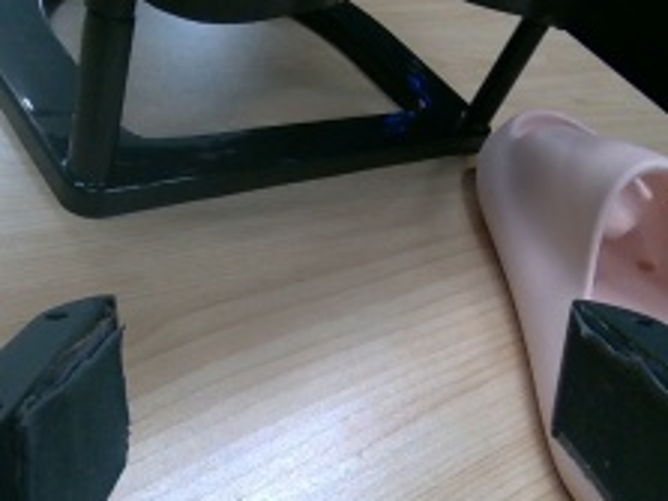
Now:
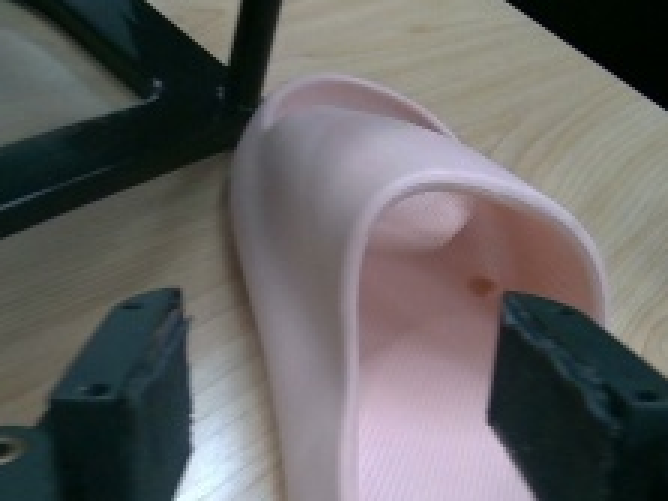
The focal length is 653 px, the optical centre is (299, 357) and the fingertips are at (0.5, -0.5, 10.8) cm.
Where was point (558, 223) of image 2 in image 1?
out of view
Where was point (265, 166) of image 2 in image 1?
[517, 158]
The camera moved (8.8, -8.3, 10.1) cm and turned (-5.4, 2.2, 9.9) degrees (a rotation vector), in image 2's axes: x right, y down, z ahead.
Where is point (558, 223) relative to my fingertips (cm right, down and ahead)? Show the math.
Same point in image 1: out of view, so can't triangulate
Depth ≈ 18.0 cm
Right of the camera = (x - centre x) * depth / focal length = (558 - 299) * 18.0 / 653 = 7.1 cm
Down from the camera = (y - centre y) * depth / focal length = (223 - 357) * 18.0 / 653 = -3.7 cm
From the fingertips = (right, down, depth) - fingertips = (7.1, -3.7, 18.0) - (0.5, -0.5, 10.8) = (6.6, -3.2, 7.2) cm
Between the fingers? no
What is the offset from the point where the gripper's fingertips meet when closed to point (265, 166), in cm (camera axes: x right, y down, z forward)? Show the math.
Same point in image 1: (517, 158)
Lens distortion: small
Without the rotation = (517, 158) rotated by (5.4, -2.2, -9.9) degrees = (453, 58)
Disparity in x = 453 - 265 = 188 px
Pixels from centre = 453 - 299 = 154 px
Depth = (focal length * move right - pixels from centre * move ahead) / disparity = (653 * 8.8 - 154 * 10.1) / 188 = (5746.4 - 1555.4) / 188 = 4191 / 188 = 22.3 cm
Right of the camera = (x - centre x) * depth / focal length = (265 - 299) * 22.3 / 653 = -1.2 cm
Down from the camera = (y - centre y) * depth / focal length = (166 - 357) * 22.3 / 653 = -6.5 cm
From the fingertips = (right, down, depth) - fingertips = (-1.2, -6.5, 22.3) - (0.5, -0.5, 10.8) = (-1.7, -6.0, 11.5) cm
Between the fingers? no
